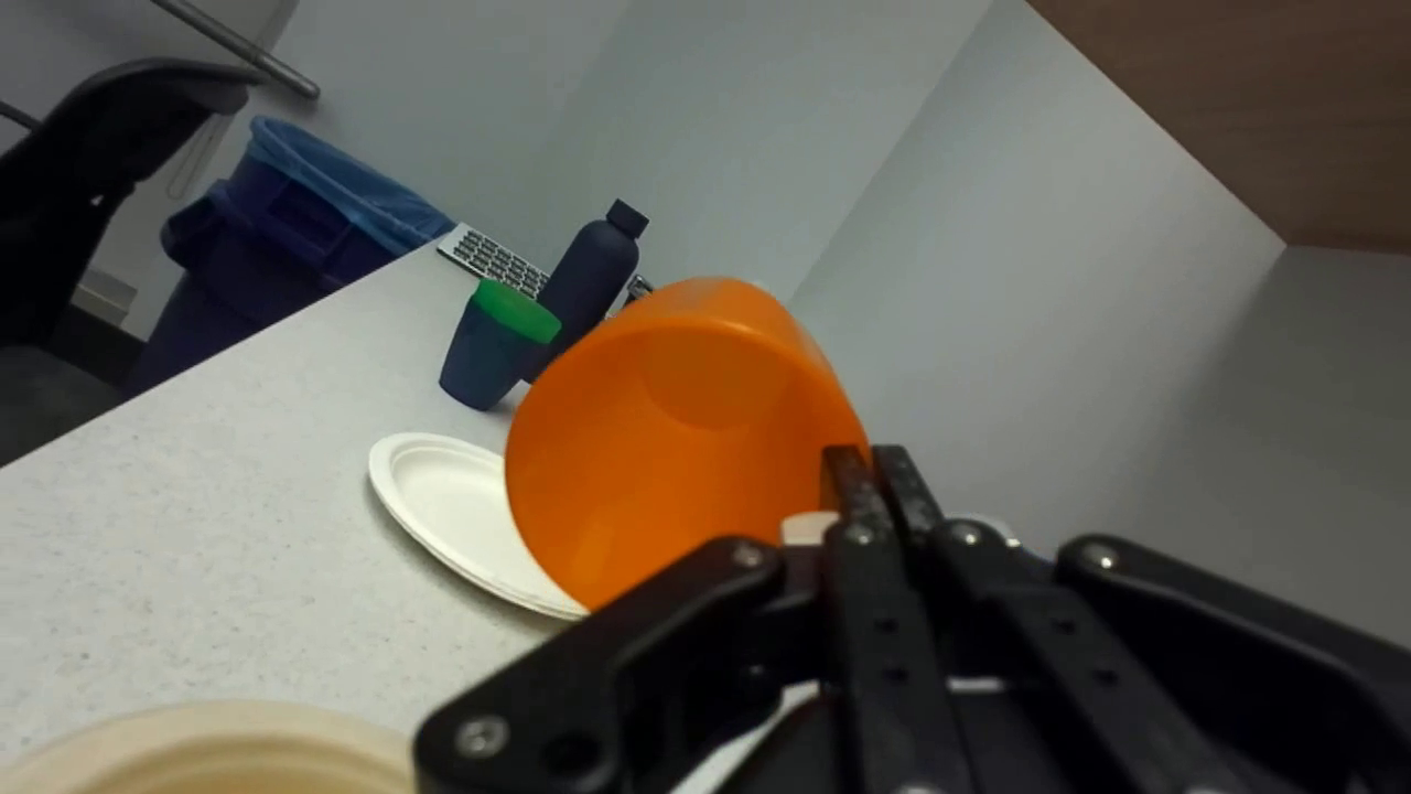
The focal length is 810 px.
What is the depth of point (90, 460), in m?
0.333
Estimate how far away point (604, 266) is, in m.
0.903
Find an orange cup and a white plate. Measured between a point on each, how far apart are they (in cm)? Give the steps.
Orange cup: at (684, 467), depth ~ 19.8 cm
White plate: at (438, 478), depth ~ 51.8 cm
Offset across the image ~ 17.1 cm
Depth offset = 51.8 - 19.8 = 32.0 cm
Total distance = sqrt(offset across the image**2 + depth offset**2) = sqrt(17.1**2 + 32.0**2) = 36.3 cm
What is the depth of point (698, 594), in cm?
11.0
